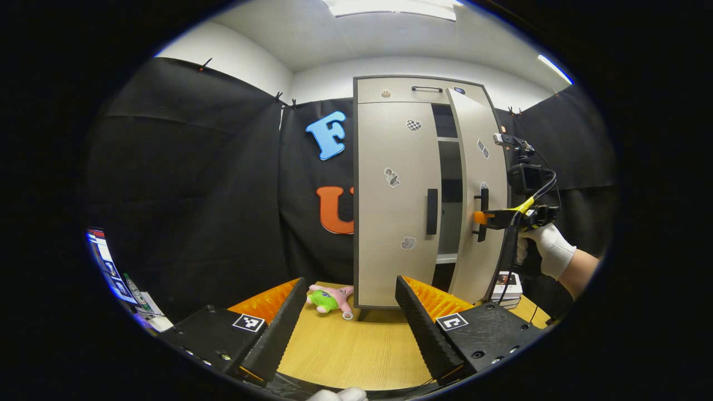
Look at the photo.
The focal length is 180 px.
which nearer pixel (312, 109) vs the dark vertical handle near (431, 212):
The dark vertical handle near (431, 212)
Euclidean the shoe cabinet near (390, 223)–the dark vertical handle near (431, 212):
12.5cm
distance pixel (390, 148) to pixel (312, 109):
80.1cm
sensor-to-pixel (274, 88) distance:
109.0cm
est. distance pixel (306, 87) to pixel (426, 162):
142.7cm
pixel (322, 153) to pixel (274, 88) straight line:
91.5cm
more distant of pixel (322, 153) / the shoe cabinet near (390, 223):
Pixel (322, 153)
